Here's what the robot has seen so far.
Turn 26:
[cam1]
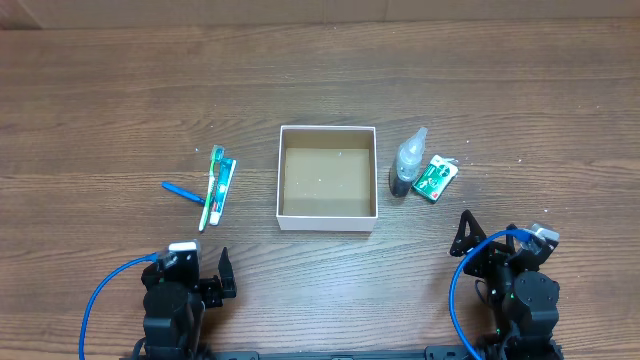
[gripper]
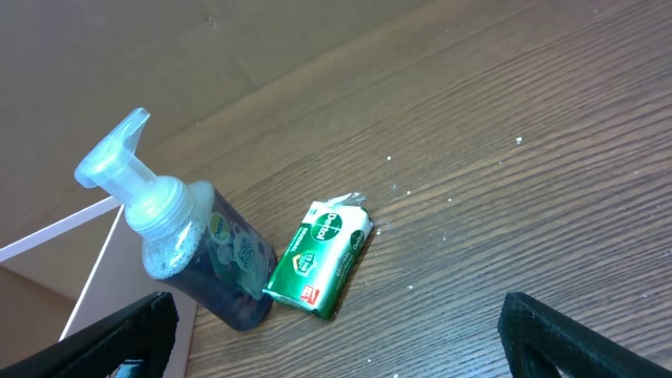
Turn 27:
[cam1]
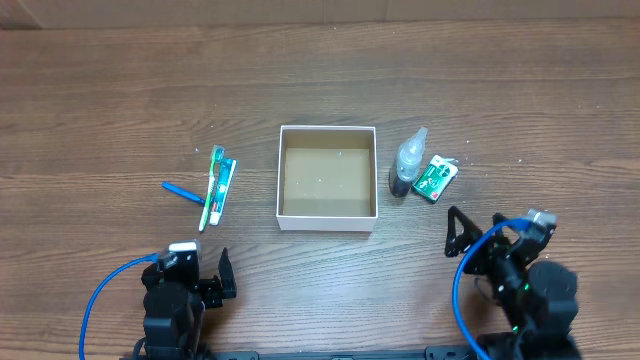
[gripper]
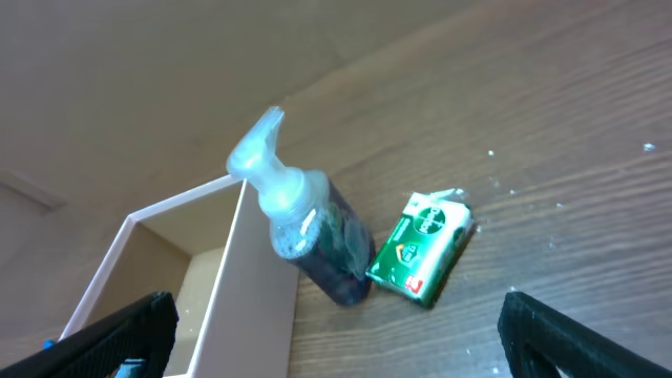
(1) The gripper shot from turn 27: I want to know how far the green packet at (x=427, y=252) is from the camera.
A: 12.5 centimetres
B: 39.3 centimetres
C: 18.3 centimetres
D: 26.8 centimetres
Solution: D
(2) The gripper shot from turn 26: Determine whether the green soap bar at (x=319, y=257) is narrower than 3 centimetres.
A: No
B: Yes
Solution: A
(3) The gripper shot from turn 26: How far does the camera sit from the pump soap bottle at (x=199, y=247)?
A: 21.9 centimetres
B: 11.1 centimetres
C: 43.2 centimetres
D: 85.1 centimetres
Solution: A
